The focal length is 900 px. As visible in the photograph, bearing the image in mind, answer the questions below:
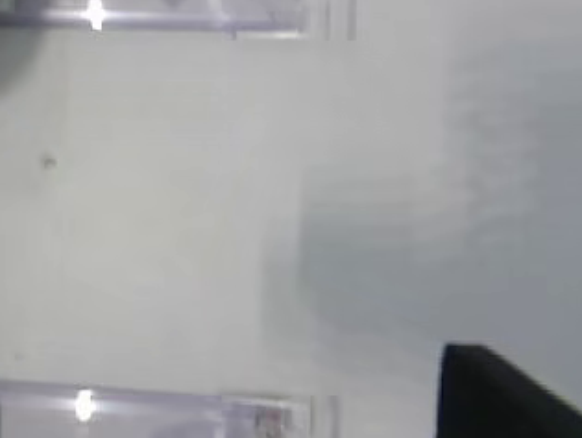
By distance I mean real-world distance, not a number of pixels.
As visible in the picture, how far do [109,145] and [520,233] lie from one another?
12.9 cm

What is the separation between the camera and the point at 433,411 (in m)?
0.28

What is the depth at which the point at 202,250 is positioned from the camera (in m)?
0.28

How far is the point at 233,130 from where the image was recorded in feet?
0.93

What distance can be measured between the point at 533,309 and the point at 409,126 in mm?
66

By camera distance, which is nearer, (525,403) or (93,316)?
(525,403)

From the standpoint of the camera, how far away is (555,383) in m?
0.28

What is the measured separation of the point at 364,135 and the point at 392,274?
4.4 centimetres

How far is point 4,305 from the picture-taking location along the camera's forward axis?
28.9 cm

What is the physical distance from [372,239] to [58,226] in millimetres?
100

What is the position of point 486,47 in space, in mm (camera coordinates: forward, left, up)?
(278, -58, 51)

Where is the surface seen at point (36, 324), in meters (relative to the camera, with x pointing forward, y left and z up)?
(0.289, 0.083, -0.035)

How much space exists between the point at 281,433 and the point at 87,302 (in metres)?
0.07

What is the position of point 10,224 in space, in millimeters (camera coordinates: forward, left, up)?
(287, 92, -2)

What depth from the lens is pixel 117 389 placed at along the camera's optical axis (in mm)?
289

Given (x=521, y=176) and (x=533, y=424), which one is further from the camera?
(x=521, y=176)

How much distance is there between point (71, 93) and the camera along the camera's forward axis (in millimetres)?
284

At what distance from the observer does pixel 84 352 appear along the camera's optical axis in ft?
0.95

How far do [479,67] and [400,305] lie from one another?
7.6cm

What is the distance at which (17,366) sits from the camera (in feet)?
0.95

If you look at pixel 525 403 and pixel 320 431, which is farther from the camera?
pixel 320 431
